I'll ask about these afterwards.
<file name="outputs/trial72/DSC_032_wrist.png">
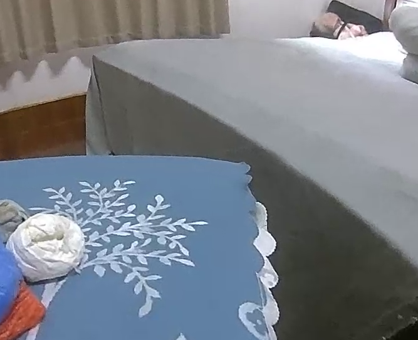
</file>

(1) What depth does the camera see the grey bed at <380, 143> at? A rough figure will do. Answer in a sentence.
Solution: The distance from the camera to the grey bed at <380, 143> is 646 mm.
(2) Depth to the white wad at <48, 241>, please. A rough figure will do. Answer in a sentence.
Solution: The z-distance from the camera to the white wad at <48, 241> is 248 mm.
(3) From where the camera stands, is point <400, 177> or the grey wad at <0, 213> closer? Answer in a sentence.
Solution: Comparing point <400, 177> and the grey wad at <0, 213>, the smaller distance from the camera belongs to the grey wad at <0, 213>.
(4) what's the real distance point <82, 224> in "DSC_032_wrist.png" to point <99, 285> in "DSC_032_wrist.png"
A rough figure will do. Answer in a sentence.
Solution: Measured in 3D, the distance from point <82, 224> in "DSC_032_wrist.png" to point <99, 285> in "DSC_032_wrist.png" is 83 mm.
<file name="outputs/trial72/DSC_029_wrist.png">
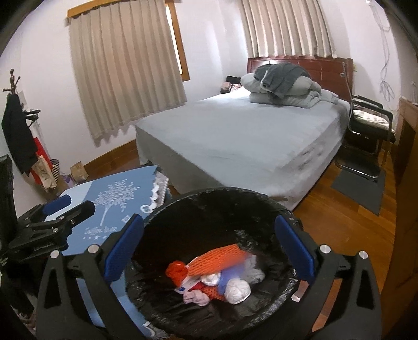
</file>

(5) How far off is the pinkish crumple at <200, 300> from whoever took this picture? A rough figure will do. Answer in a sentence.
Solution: The pinkish crumple at <200, 300> appears at a camera distance of 292 mm.
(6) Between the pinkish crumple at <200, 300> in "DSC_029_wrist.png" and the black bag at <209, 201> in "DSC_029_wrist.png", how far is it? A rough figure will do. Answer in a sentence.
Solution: The direct distance between the black bag at <209, 201> in "DSC_029_wrist.png" and the pinkish crumple at <200, 300> in "DSC_029_wrist.png" works out to 252 mm.
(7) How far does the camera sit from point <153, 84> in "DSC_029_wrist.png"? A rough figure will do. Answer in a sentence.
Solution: Seen from the camera, point <153, 84> in "DSC_029_wrist.png" lies at a depth of 1962 mm.
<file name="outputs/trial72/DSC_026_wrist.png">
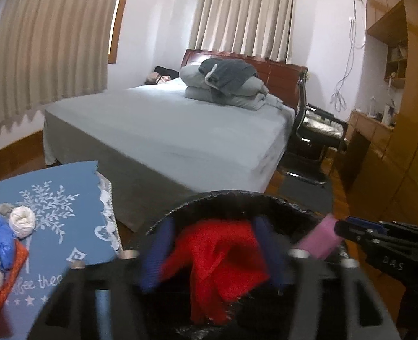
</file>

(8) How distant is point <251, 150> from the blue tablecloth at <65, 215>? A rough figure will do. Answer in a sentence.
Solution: The blue tablecloth at <65, 215> and point <251, 150> are 609 mm apart.
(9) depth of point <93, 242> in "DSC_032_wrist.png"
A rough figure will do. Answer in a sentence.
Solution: The estimated depth of point <93, 242> in "DSC_032_wrist.png" from the camera is 300 mm.
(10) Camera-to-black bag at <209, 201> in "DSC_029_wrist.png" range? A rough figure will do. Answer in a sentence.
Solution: The black bag at <209, 201> in "DSC_029_wrist.png" is at a depth of 391 mm.
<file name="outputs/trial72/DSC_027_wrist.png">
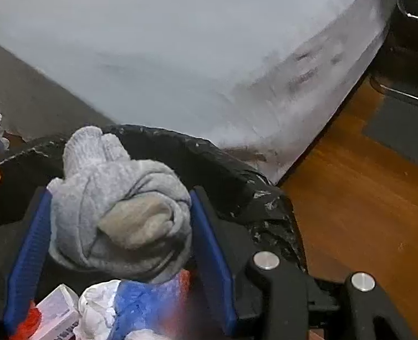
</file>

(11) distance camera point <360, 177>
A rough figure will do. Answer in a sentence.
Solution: The camera depth at point <360, 177> is 992 mm.
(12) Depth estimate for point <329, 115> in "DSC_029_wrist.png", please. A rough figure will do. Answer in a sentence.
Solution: The range from the camera to point <329, 115> in "DSC_029_wrist.png" is 927 mm.
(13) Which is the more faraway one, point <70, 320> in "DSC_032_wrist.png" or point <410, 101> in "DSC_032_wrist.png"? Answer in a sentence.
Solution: Checking point <70, 320> in "DSC_032_wrist.png" against point <410, 101> in "DSC_032_wrist.png", the farther from the camera turns out to be point <410, 101> in "DSC_032_wrist.png".
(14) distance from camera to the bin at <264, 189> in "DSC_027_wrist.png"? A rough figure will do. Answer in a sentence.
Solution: The bin at <264, 189> in "DSC_027_wrist.png" sits 278 mm from the camera.
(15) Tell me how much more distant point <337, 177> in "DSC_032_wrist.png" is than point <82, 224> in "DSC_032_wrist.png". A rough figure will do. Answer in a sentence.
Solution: Relative to point <82, 224> in "DSC_032_wrist.png", point <337, 177> in "DSC_032_wrist.png" is further back by 241 mm.
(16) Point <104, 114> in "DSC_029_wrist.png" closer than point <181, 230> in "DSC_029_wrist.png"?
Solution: No
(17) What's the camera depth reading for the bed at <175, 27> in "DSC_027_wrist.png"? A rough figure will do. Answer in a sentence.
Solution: The bed at <175, 27> in "DSC_027_wrist.png" lies at roughly 685 mm from the camera.
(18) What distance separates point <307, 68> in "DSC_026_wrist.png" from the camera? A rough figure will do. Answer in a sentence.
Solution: From where the picture was taken, point <307, 68> in "DSC_026_wrist.png" is about 1750 mm away.
